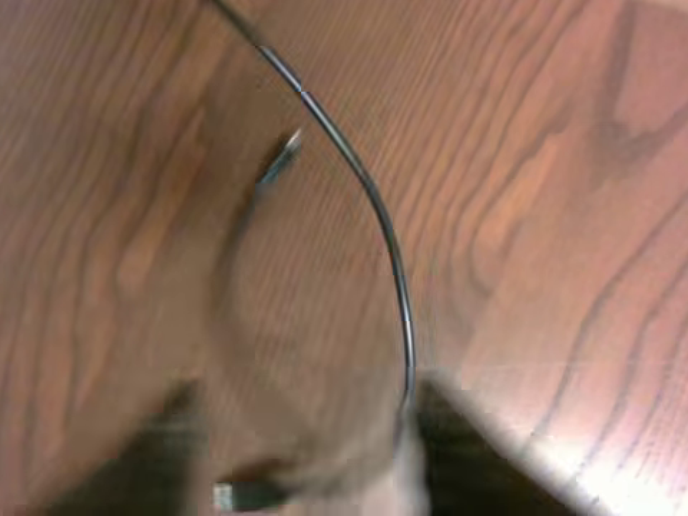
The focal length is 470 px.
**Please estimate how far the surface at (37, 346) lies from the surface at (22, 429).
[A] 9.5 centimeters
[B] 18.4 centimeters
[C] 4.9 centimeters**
[C]

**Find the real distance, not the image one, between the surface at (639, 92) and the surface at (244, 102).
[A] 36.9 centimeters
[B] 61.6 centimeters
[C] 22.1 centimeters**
[C]

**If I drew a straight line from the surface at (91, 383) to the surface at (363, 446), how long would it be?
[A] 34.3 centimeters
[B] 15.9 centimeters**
[B]

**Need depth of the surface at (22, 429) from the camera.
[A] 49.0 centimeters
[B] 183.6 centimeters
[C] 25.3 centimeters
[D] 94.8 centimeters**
[C]

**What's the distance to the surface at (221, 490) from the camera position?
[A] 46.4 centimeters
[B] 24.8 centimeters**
[B]

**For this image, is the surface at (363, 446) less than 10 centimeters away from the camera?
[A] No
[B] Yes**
[A]

